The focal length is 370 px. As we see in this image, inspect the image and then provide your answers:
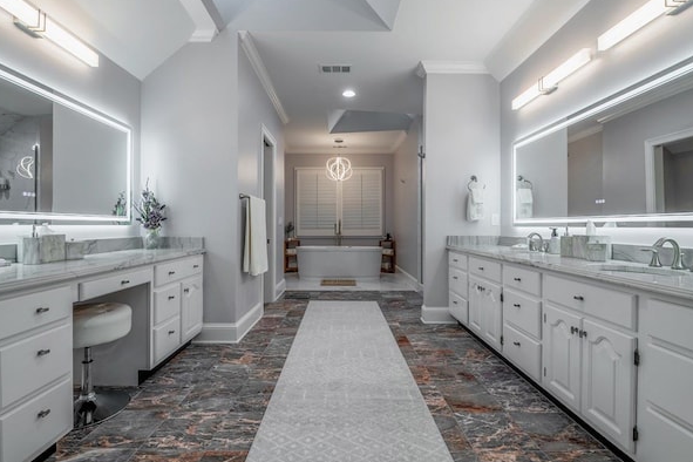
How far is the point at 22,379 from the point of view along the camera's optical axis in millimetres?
1366

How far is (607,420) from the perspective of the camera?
63.2 inches

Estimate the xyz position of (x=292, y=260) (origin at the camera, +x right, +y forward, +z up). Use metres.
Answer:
(-1.20, 8.16, -0.66)

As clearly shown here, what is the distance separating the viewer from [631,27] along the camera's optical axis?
2069mm

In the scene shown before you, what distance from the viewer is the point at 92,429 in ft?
5.92

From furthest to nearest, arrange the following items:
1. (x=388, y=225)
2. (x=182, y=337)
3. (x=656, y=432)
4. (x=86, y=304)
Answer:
(x=388, y=225) > (x=182, y=337) > (x=86, y=304) > (x=656, y=432)

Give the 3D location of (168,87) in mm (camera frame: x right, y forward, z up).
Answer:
(-1533, 3111, 1236)

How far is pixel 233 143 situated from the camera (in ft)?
10.1

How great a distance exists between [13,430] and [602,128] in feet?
11.1

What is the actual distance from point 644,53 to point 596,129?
515 mm

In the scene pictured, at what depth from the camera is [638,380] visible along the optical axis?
1448 mm

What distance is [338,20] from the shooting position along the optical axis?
120 inches

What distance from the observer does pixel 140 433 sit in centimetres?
177

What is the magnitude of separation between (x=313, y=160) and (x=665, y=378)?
24.7ft

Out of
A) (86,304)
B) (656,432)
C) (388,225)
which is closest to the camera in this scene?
(656,432)

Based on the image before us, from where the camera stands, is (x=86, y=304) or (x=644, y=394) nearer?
(x=644, y=394)

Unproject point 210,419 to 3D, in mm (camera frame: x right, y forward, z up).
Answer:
(-699, 1897, -964)

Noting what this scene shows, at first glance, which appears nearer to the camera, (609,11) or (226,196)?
(609,11)

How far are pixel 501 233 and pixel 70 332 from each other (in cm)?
358

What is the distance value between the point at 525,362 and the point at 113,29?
140 inches

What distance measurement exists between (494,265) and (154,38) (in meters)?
3.18

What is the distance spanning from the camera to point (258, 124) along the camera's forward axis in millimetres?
3847

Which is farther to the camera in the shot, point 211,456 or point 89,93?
point 89,93
